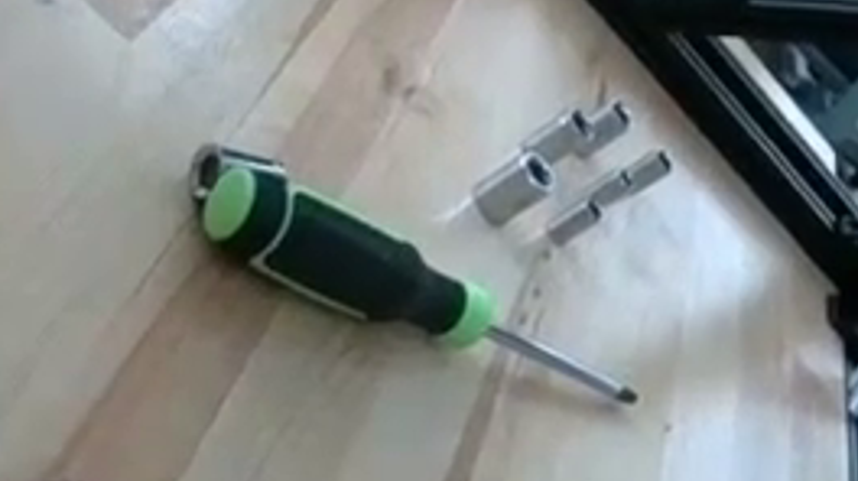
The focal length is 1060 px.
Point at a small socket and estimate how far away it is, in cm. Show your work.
Location: (511, 186)
Edge pixels: (479, 211), (546, 166)
Apparent size = √((546 - 479)² + (211 - 166)²) = 81 px
True size ≈ 3.3 cm
Distance from the camera = focal length × true size / apparent size = 1060 × 3.3 / 81 = 43.2 cm
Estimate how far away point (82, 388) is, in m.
0.27
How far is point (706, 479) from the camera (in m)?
0.45
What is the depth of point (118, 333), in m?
0.28
